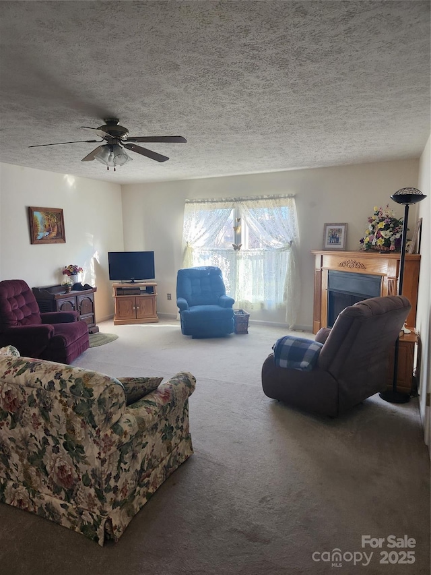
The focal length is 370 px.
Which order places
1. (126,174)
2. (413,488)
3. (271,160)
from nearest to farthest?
(413,488)
(271,160)
(126,174)

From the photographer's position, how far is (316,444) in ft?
8.80

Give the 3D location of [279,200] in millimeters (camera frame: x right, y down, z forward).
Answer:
(1019, -1377, 5855)

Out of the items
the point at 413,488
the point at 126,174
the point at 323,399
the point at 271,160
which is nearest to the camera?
the point at 413,488

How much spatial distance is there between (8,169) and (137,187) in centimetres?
247

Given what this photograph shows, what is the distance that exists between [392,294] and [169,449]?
125 inches

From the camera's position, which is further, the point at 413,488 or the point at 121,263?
the point at 121,263

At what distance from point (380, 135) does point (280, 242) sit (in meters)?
2.47

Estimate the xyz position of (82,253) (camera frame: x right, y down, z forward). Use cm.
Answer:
(-224, -58, 622)

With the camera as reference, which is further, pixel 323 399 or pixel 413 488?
pixel 323 399

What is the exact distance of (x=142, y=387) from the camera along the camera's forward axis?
2.19m

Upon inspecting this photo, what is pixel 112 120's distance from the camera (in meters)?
3.00

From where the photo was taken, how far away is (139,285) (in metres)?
6.43

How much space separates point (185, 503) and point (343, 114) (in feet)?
9.96

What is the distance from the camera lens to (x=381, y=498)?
7.02ft

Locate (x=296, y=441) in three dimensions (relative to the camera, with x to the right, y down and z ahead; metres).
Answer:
(0.60, 1.14, 2.74)

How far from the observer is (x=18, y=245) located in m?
5.05

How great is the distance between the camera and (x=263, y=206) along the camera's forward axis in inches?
236

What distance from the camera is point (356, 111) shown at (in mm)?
2930

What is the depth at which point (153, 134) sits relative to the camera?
3523 millimetres

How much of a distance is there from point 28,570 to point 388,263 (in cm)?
422

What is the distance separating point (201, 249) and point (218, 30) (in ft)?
16.0

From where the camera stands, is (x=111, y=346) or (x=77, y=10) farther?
(x=111, y=346)
